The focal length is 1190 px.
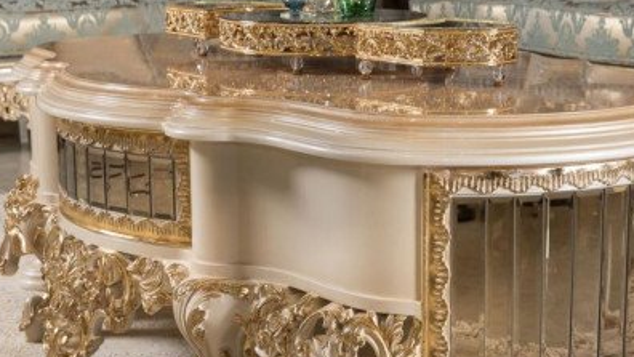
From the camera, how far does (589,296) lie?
1.56 metres

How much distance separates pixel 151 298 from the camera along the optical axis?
1887mm

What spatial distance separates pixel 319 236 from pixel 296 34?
1.84 ft

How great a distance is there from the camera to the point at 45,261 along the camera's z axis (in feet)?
7.29

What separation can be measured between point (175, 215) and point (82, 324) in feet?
0.93

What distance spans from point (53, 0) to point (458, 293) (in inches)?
118

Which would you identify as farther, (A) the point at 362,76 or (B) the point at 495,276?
(A) the point at 362,76

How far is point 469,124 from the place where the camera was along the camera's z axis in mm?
1539

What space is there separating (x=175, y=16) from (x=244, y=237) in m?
0.88

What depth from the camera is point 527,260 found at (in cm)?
153

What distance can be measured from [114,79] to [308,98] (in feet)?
1.38

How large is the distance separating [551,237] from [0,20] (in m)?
2.91

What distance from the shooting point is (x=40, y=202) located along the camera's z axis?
2.31 m

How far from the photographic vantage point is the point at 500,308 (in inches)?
60.8

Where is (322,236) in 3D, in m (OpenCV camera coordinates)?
(0.01, 0.08, 1.67)

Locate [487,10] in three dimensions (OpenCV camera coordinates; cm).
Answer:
(59, -59, 411)

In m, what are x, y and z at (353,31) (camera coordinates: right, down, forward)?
(0.06, -0.27, 2.15)

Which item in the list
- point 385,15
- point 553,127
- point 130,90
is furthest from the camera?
point 385,15

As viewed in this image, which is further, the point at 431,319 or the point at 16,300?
the point at 16,300

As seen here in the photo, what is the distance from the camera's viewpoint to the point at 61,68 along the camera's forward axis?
86.4 inches

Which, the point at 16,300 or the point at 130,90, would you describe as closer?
the point at 130,90

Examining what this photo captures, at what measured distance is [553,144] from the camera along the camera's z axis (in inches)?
59.6

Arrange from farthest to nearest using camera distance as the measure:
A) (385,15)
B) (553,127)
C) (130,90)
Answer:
(385,15), (130,90), (553,127)
